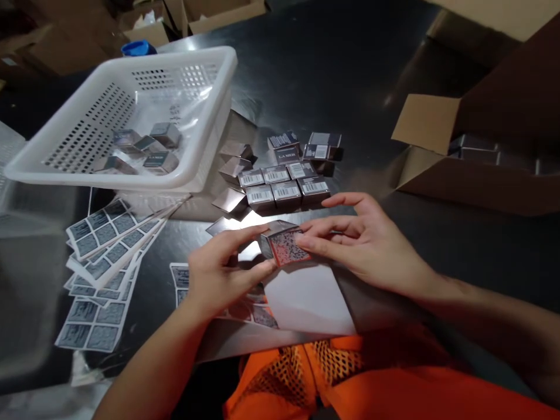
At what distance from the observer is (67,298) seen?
0.289 meters

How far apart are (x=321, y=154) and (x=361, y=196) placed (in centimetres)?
15.6

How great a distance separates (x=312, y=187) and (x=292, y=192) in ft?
0.102

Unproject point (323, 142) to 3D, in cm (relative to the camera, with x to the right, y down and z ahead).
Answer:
(7.3, -15.4, 32.4)

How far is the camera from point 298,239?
18.7 centimetres

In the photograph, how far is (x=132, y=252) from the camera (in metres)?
0.307

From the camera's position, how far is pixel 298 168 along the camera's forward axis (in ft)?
0.989

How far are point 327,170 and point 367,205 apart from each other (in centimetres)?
18.9

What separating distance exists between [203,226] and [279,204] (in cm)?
14.8

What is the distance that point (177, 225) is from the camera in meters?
0.328

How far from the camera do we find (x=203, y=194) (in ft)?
1.170

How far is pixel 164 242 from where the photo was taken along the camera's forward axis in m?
0.314

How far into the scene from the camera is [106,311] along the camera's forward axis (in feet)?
0.894

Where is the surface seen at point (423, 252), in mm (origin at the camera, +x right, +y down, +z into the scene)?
(218, 85, 313)

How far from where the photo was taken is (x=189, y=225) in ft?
1.069

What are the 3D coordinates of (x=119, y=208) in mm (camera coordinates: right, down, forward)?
(-332, -3, 349)

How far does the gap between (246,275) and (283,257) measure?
4.5cm
